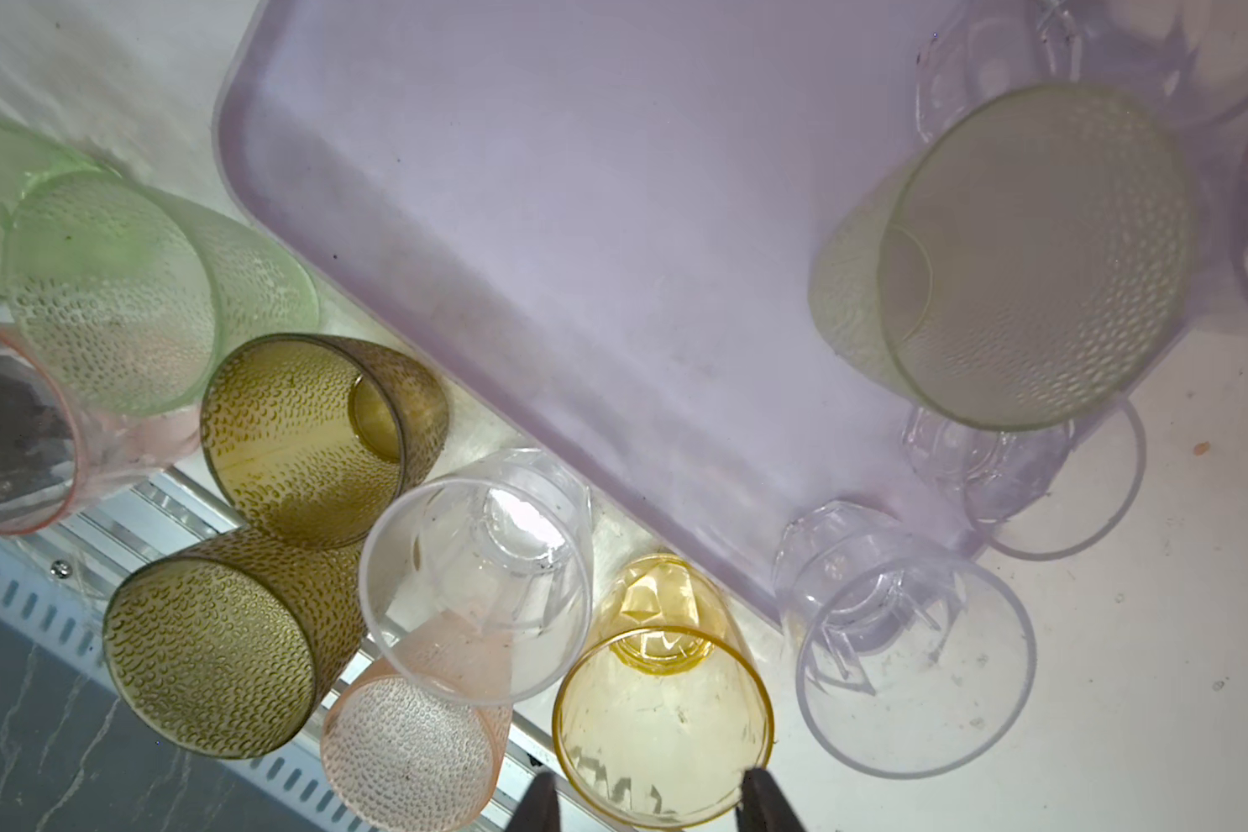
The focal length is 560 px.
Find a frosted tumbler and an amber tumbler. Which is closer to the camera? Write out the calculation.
Frosted tumbler: at (4, 451), depth ≈ 21.4 cm
Amber tumbler: at (323, 413), depth ≈ 25.6 cm
Comparison: 21.4 < 25.6
Closer: frosted tumbler
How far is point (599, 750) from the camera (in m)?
0.238
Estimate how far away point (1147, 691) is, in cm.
30.1
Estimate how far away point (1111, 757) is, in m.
0.312
